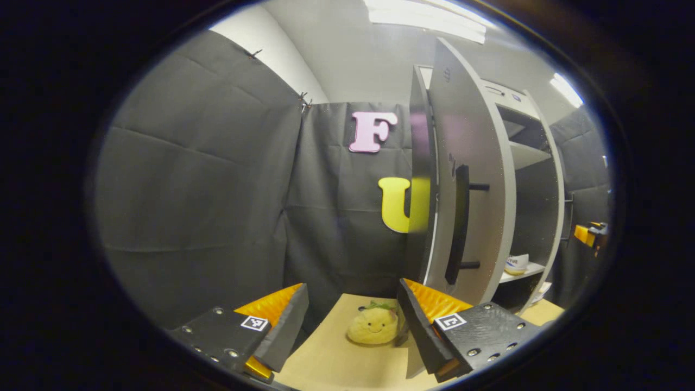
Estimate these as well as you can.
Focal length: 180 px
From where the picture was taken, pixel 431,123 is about 42 cm away.
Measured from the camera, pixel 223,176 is 65 cm away.
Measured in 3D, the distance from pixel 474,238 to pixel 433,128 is 38 cm.
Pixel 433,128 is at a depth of 43 cm.
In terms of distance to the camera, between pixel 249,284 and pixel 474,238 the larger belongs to pixel 249,284.
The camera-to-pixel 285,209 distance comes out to 111 cm.
